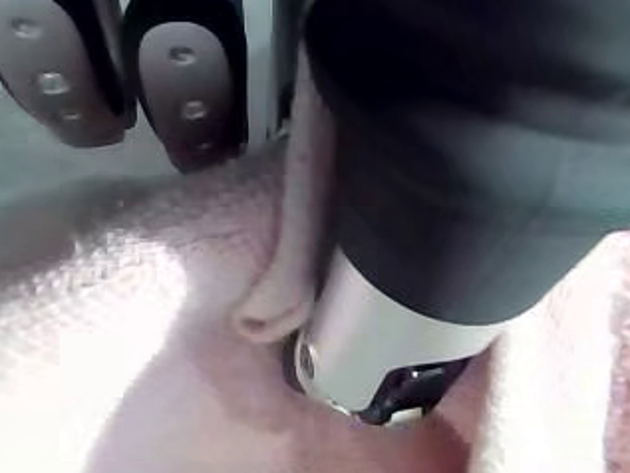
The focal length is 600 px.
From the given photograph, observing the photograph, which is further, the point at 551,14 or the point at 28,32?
the point at 28,32

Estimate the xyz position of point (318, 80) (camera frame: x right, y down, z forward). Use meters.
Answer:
(0.000, -0.019, 0.072)

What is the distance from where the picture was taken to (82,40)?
0.095 m

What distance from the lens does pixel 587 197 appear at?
0.065m

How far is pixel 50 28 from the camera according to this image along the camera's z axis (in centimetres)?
9.2

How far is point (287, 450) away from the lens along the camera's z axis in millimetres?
109

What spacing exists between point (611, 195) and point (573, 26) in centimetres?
2.2

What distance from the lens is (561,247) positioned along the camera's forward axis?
0.072m

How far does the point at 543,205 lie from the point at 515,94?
0.046 ft

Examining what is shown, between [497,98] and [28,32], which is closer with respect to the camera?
[497,98]

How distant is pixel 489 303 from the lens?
77 mm

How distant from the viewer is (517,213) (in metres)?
0.066

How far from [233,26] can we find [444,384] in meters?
0.063

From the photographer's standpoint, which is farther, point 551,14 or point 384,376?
point 384,376

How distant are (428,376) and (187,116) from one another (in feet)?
0.185

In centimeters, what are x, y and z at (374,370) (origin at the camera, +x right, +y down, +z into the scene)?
(0.8, 1.7, 8.0)

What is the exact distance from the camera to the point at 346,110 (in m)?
0.068

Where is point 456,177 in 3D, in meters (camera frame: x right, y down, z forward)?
(0.015, -0.006, 0.064)

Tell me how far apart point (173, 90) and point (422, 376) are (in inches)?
2.36

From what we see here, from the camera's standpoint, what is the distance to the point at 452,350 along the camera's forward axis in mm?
76
